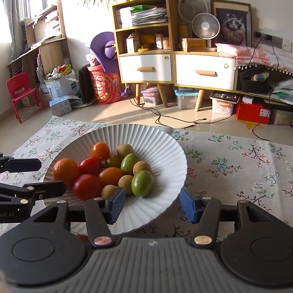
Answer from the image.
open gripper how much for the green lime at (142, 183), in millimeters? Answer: 27
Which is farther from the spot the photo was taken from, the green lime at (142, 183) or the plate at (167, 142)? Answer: plate
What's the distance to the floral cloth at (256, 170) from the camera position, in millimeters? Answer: 236
